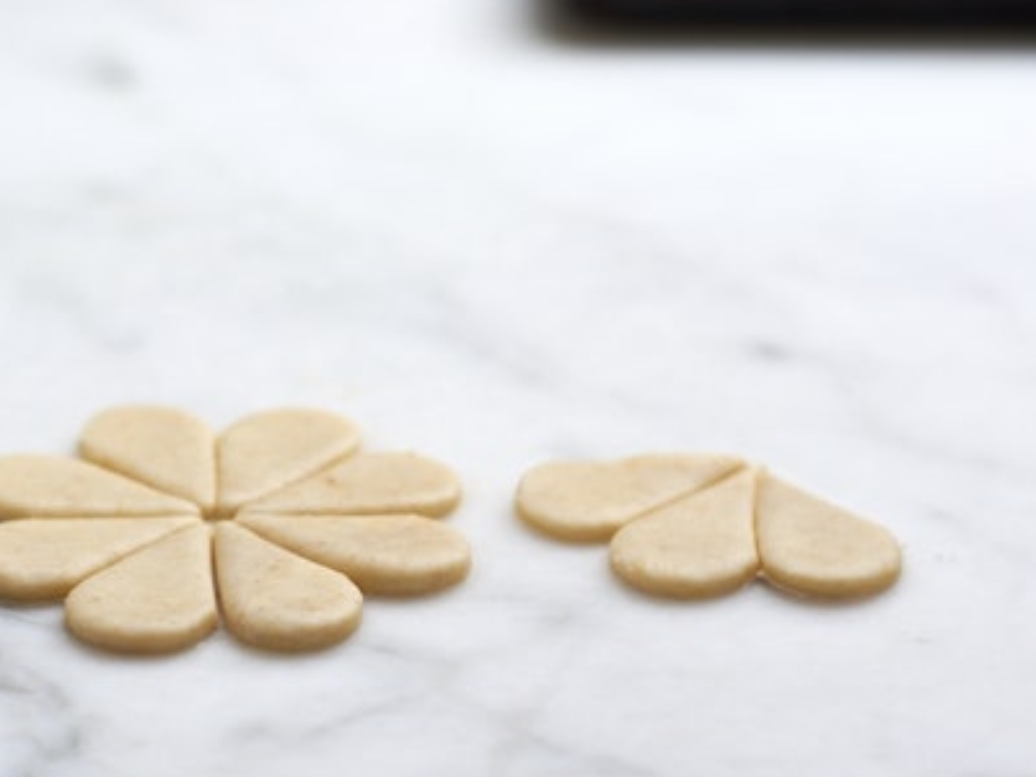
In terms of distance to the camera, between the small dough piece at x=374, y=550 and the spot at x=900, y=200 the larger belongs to the spot at x=900, y=200.
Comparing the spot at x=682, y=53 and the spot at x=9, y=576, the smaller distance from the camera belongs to the spot at x=9, y=576.
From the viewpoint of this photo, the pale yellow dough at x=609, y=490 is 624 mm away.
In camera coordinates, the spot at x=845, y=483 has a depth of 633 mm.
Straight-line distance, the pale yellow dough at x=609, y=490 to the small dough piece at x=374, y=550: 47 mm.
